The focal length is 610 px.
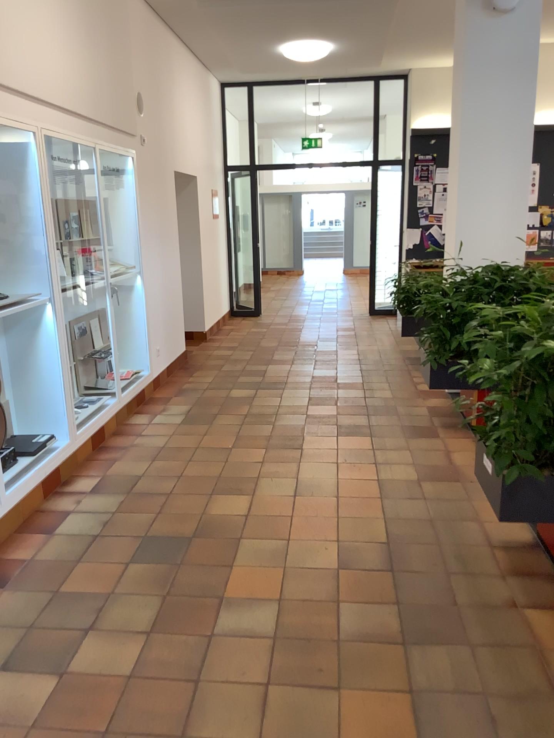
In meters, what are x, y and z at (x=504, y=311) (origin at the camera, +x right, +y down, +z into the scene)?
(1.00, -0.22, 2.65)

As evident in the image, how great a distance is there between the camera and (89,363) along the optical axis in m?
4.43

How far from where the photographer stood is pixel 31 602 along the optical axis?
2.65 meters

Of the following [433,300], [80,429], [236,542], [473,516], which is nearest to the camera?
[236,542]

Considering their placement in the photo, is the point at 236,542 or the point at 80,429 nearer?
the point at 236,542

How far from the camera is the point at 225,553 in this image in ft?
9.86

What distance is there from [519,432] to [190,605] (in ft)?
5.12

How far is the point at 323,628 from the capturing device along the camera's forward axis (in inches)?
96.0

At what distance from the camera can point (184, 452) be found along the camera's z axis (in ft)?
14.1

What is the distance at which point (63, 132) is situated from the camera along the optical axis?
383 centimetres

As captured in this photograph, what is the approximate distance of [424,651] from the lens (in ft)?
7.54

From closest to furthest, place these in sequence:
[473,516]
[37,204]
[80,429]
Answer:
[473,516], [37,204], [80,429]

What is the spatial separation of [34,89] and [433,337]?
10.3 feet

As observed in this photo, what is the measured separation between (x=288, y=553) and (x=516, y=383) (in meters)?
1.35

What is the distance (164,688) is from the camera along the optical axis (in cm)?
215

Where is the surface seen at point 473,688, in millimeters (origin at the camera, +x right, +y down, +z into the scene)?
(685, 1139, 2111)

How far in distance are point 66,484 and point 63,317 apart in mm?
1062

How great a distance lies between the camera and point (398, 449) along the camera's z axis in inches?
166

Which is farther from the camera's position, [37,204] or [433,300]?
[433,300]

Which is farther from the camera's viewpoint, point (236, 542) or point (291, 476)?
point (291, 476)

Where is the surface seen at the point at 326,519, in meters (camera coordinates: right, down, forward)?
(0.27, 0.86, 3.32)

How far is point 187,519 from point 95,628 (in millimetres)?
940

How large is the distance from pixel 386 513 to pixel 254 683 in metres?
1.42
